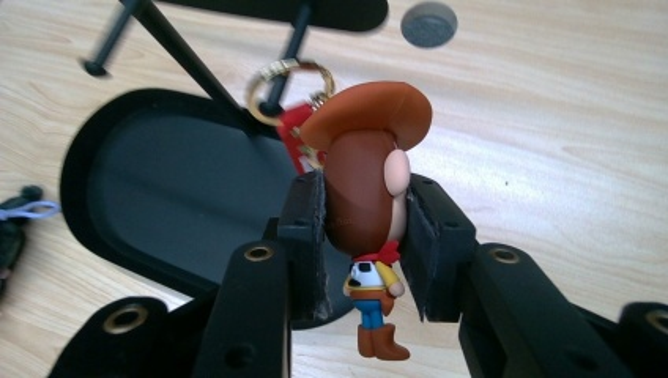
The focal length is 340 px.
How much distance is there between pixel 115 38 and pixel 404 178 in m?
0.112

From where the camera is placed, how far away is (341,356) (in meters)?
0.258

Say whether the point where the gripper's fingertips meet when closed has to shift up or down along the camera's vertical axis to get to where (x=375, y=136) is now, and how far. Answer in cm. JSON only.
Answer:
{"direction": "up", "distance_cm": 2.2}

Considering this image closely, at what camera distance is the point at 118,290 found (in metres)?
0.299

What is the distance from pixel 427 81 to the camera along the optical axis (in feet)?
0.973

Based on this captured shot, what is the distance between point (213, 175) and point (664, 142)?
359 mm

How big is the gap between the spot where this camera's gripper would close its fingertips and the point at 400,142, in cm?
2.6

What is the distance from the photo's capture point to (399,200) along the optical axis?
0.095 m

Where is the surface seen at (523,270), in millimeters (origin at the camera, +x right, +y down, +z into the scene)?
(38, 16, 67)

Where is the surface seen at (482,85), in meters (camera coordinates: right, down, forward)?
(0.126, -0.087, 0.288)

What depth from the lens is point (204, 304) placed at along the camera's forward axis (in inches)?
2.65

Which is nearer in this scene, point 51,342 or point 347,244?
point 347,244

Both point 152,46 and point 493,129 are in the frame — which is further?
point 152,46

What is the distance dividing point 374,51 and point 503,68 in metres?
0.112

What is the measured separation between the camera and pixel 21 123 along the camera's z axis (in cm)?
35.7

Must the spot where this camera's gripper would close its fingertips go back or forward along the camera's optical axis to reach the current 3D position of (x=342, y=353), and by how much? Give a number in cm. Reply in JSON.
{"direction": "forward", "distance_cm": 14.6}

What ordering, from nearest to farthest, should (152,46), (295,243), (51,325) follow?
(295,243), (51,325), (152,46)

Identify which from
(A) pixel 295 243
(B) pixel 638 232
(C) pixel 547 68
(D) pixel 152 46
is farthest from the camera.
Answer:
(D) pixel 152 46

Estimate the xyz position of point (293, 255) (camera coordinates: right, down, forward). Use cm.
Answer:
(-0.9, 1.5, 7.8)

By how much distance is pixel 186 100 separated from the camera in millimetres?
308

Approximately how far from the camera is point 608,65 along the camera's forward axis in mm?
274

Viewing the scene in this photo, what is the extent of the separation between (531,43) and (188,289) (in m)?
0.355

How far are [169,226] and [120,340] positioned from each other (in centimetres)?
27.4

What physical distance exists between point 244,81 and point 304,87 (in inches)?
2.35

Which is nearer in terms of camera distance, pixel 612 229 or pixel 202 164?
pixel 612 229

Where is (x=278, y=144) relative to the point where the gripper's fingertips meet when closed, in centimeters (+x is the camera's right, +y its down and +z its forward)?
(-5.8, -4.6, 19.0)

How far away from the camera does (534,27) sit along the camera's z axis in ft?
0.957
